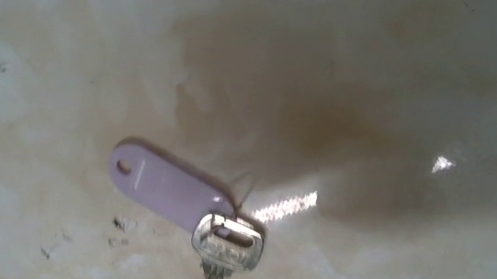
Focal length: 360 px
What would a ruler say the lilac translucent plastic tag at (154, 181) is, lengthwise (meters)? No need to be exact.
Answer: Roughly 0.04 meters.
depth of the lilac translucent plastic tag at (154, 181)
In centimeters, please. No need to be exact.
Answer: Roughly 13 centimeters.
